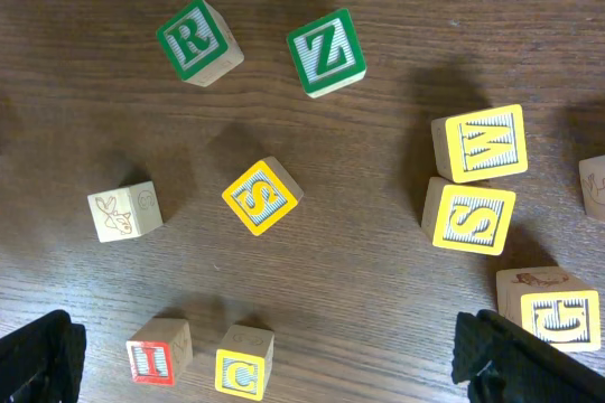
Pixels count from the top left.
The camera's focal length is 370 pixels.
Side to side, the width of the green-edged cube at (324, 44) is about 3.0 cm.
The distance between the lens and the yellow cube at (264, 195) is 19.0 cm.
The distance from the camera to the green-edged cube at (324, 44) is 16.8 cm.
